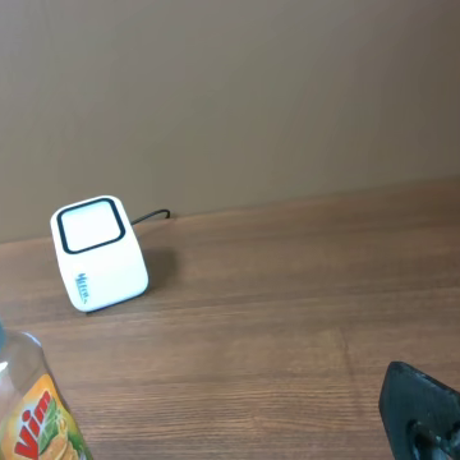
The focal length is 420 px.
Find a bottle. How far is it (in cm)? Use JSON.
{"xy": [24, 427], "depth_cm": 20.6}
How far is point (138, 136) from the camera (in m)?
0.596
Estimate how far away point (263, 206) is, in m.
0.623
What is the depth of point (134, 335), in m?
0.412
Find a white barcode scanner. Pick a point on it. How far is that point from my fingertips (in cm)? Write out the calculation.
Where the fingertips would meet: pixel (180, 381), depth ≈ 9.5 cm
White barcode scanner: pixel (104, 274), depth ≈ 44.9 cm
Ahead = object depth − fingertip depth = 44.9 − 9.5 = 35.4 cm
Right of the fingertips ≈ -8.3 cm
Down from the fingertips ≈ 1.4 cm
Distance = √(ahead² + right² + down²) = √(35.4² + (-8.3)² + 1.4²) = 36.4 cm
